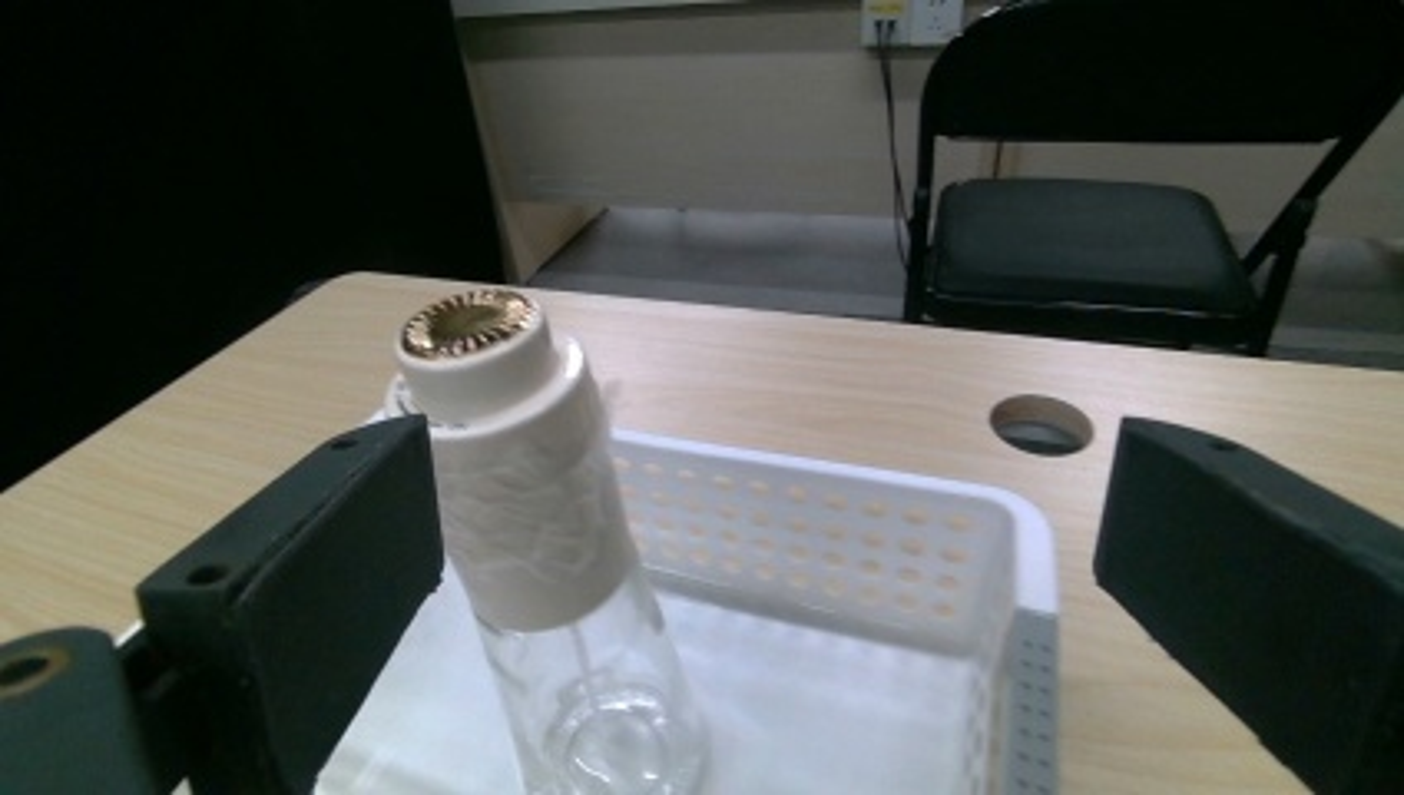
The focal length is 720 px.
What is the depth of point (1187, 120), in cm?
78.1
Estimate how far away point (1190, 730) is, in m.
0.24
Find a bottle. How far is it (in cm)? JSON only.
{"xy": [495, 379], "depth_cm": 14.1}
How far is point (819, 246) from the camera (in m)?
1.81
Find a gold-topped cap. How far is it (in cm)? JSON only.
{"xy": [471, 322], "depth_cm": 14.9}
